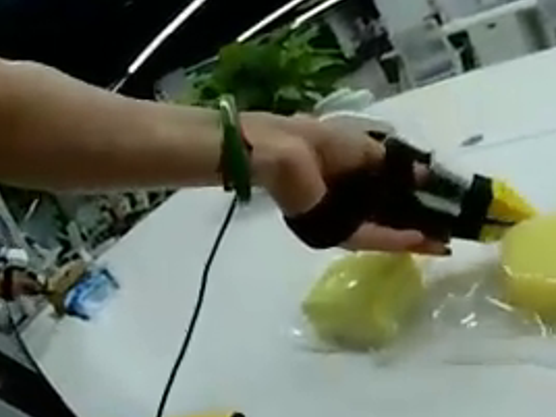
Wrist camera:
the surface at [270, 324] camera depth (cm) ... 46.5
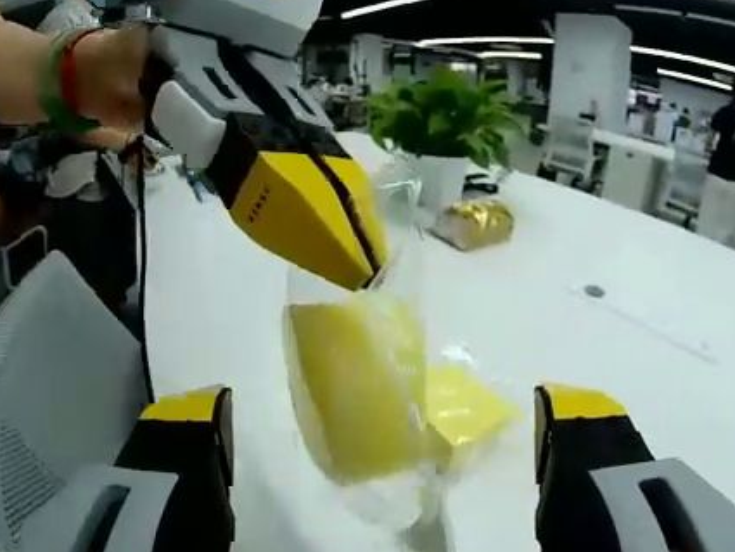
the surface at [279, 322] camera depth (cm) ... 46.2
